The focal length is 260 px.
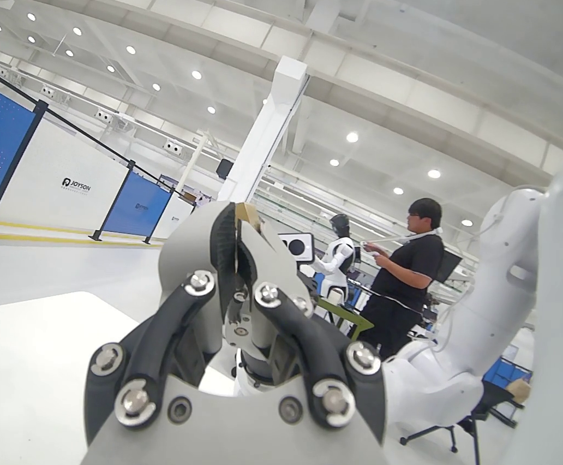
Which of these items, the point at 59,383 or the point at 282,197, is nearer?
the point at 59,383

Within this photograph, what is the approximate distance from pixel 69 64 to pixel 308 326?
382.35 inches

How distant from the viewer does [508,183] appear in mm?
5296

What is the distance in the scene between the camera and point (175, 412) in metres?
0.07

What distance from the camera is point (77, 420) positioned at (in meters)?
0.31

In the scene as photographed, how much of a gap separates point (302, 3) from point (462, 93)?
3336 mm

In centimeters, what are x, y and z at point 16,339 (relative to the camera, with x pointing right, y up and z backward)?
(-43.4, -17.9, -35.6)

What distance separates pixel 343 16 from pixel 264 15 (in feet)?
5.02

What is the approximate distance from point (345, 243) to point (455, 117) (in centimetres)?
400.2

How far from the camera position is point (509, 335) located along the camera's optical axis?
18.25 inches

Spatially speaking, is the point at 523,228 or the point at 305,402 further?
the point at 523,228

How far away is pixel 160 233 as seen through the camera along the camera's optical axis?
204.21 inches

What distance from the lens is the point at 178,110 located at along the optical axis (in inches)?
277.29

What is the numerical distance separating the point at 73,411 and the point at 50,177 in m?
2.94

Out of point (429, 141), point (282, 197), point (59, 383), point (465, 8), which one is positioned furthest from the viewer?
point (282, 197)

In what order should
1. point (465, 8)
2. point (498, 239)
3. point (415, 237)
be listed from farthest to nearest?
point (465, 8) > point (415, 237) > point (498, 239)

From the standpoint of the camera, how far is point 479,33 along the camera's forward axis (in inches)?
159.15

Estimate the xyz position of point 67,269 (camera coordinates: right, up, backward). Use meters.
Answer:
(-1.907, -0.336, -2.062)

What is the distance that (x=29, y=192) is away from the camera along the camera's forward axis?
2143mm

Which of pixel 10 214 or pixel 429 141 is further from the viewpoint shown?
pixel 429 141

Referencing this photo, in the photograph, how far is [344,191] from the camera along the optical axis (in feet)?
24.80

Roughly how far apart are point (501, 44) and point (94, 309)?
19.799 ft

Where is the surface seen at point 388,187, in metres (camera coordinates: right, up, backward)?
(2.791, 1.188, -7.222)
